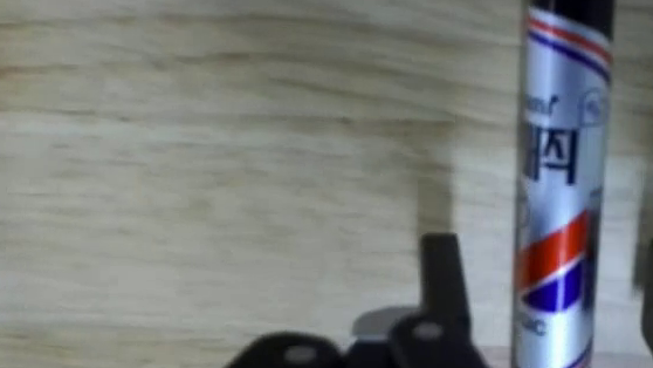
Give me the range from the camera to the point at [317, 294]. Answer: 19.1 cm
Of the point at [77, 290] and the point at [574, 61], which has the smaller depth? Answer: the point at [574, 61]
Give an estimate of the distance between the point at [97, 315] and the marker at pixel [568, 81]. Answer: 12.4 cm
Would the marker at pixel [568, 81] be more than 30 cm from the camera in this shot? Return a boolean. Answer: false
Give the 3D distance separating the point at [358, 347] and the point at [77, 290]. Answer: 9.3 cm
